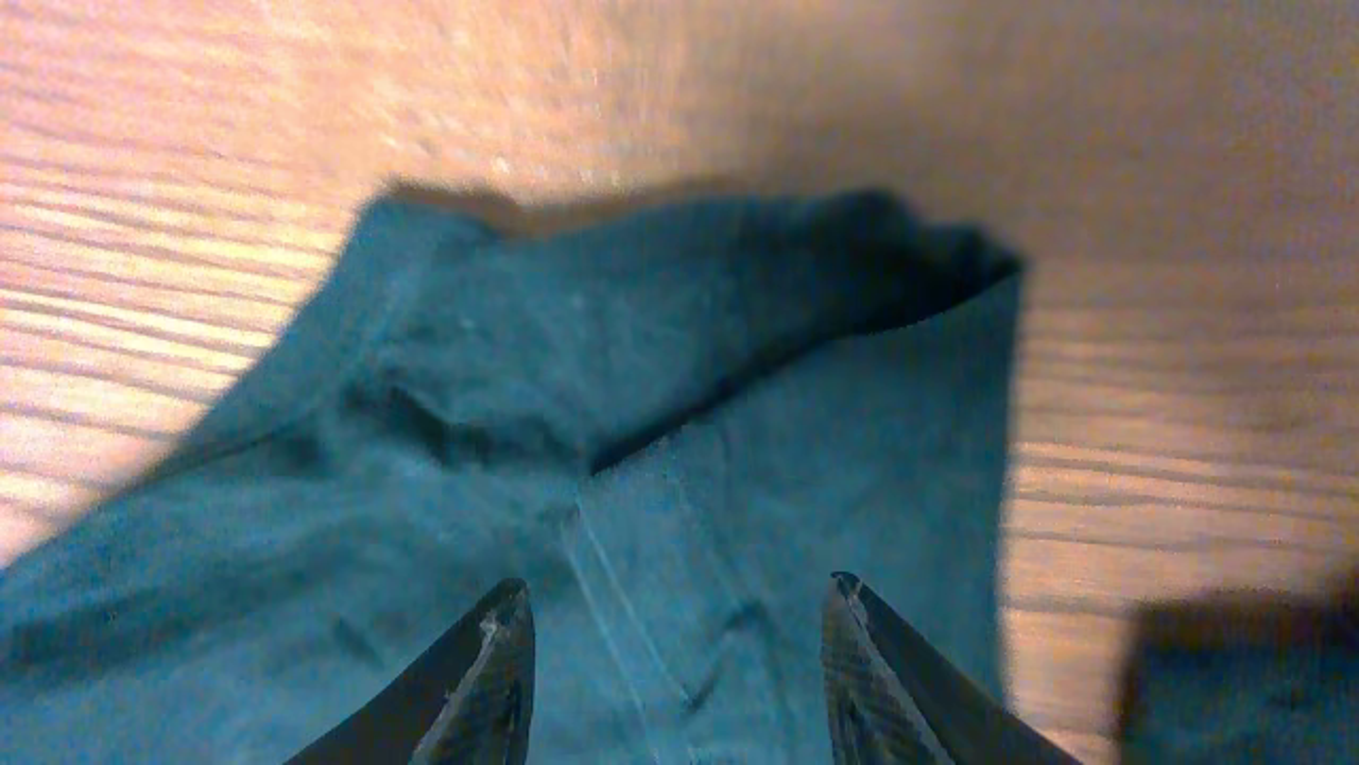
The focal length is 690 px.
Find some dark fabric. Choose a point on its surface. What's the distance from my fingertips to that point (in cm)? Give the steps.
Where the fingertips would meet: pixel (671, 632), depth ~ 9.5 cm
Dark fabric: pixel (652, 413), depth ~ 16.6 cm
Forward = object depth - fingertip depth = 16.6 - 9.5 = 7.1 cm
Right of the fingertips ~ -0.5 cm
Down from the fingertips ~ -2.7 cm
Distance = sqrt(forward**2 + right**2 + down**2) = sqrt(7.1**2 + (-0.5)**2 + (-2.7)**2) = 7.6 cm
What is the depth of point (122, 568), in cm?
17.5
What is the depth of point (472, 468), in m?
0.169
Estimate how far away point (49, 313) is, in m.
0.170
